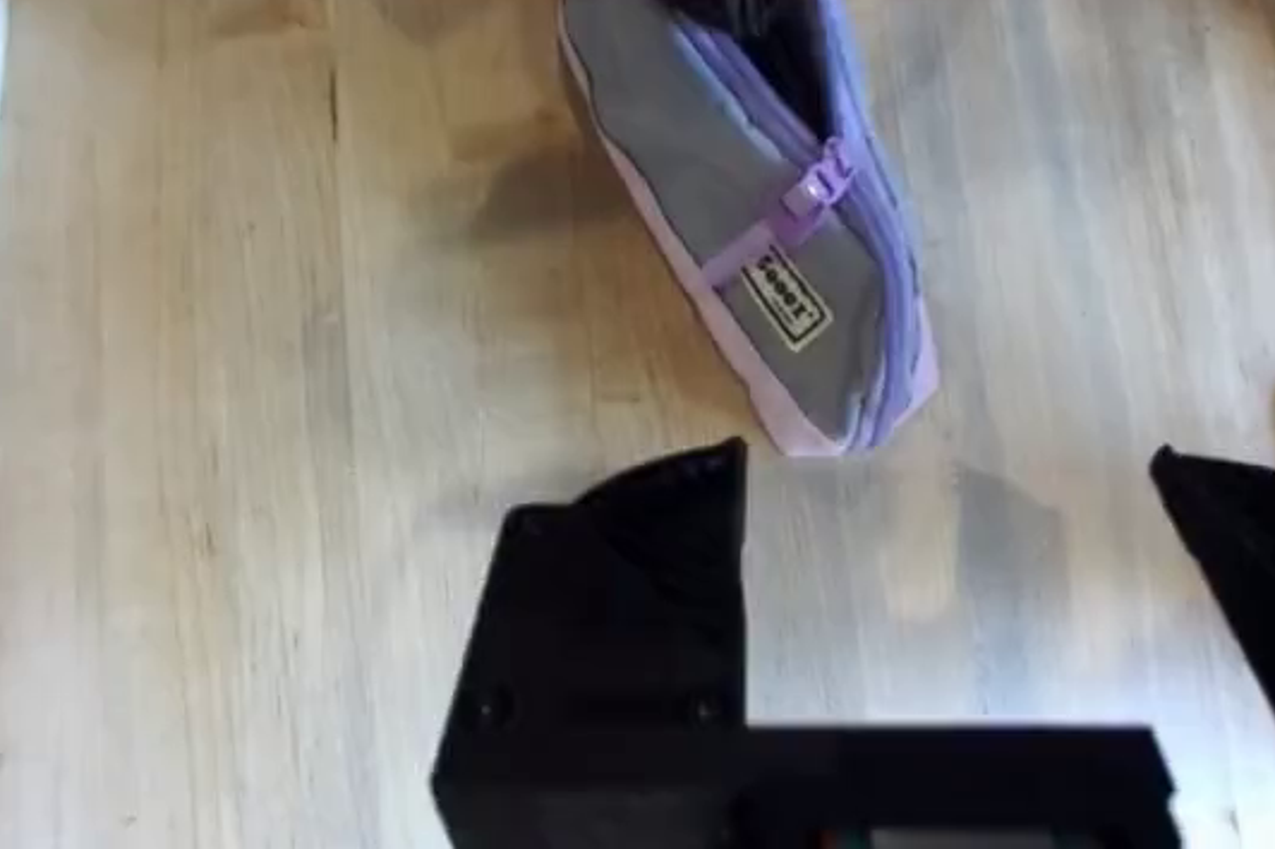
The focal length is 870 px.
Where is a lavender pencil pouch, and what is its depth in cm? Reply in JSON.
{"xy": [724, 113], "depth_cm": 27.2}
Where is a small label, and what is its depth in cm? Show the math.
Location: (799, 312)
Opposite edges: (760, 260), (815, 336)
Span in the image = √((815 - 760)² + (336 - 260)²) = 94 px
Actual span ≈ 3.3 cm
Depth = focal length × actual span / span in the image = 870 × 3.3 / 94 = 30.5 cm
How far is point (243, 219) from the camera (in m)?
0.345
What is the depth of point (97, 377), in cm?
33.5
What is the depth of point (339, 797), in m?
0.321
